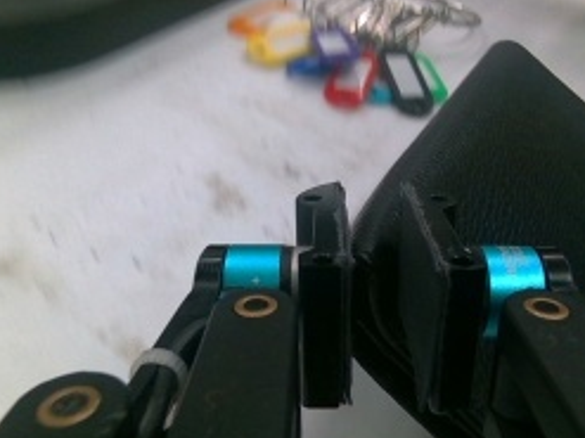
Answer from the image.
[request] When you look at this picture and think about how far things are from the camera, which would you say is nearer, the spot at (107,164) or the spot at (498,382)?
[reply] The spot at (498,382).
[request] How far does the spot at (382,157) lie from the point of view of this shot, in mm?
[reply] 225 mm.
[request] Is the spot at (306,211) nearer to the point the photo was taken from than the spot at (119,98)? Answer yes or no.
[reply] Yes.
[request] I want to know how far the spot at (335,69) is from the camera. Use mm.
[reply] 262 mm.
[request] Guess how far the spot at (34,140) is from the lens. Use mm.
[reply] 208 mm.
